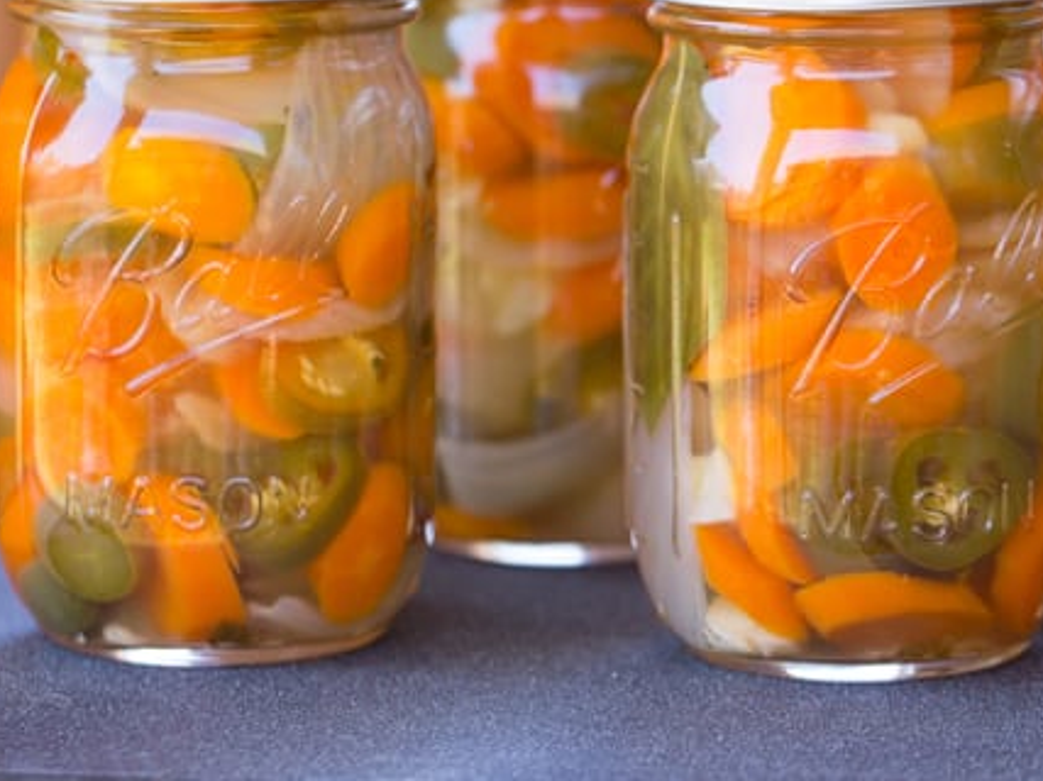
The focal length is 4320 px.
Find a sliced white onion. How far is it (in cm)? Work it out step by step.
Position in the image: (330, 150)
Opposite edges: (284, 257), (370, 52)
Span in the image = √((370 - 284)² + (257 - 52)²) = 222 px
True span ≈ 4.0 cm
Depth = focal length · true span / span in the image = 4320 · 4.0 / 222 = 77.8 cm
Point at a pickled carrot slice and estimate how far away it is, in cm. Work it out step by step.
Position in the image: (892, 611)
Opposite edges: (799, 606), (990, 616)
Span in the image = √((990 - 799)² + (616 - 606)²) = 191 px
True span ≈ 3.4 cm
Depth = focal length · true span / span in the image = 4320 · 3.4 / 191 = 76.9 cm
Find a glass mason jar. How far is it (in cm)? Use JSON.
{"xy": [208, 274], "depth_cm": 76.7}
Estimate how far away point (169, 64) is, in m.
0.772
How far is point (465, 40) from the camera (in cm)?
84.9
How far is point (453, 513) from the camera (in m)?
0.865
